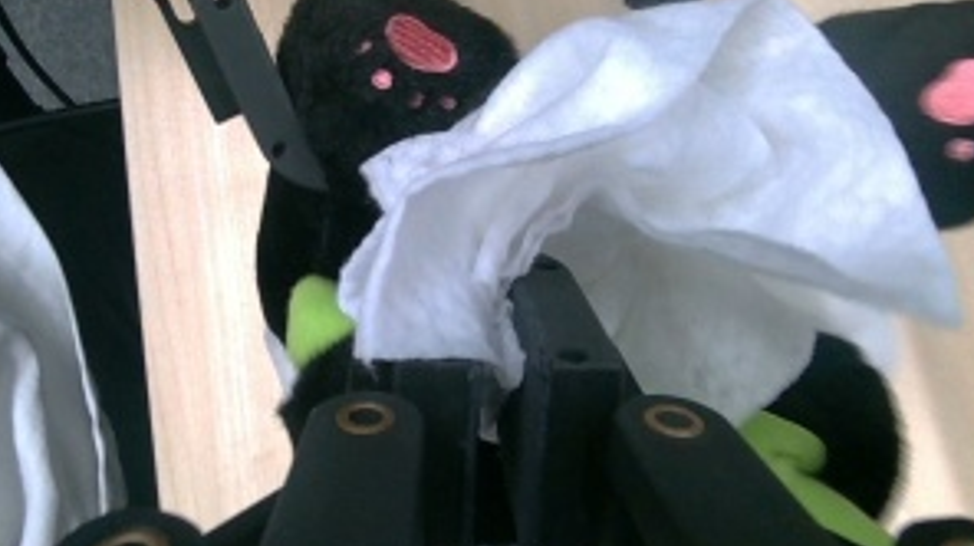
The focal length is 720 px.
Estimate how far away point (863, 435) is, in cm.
10.0
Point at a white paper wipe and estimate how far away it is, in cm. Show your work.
Pixel: (679, 156)
Edge pixels: (360, 357), (884, 119)
Apparent size = √((884 − 360)² + (357 − 119)²) = 576 px
Physical size ≈ 6.9 cm
Distance = focal length × physical size / apparent size = 720 × 6.9 / 576 = 8.6 cm
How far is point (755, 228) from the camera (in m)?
0.087
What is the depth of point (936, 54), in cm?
12.8
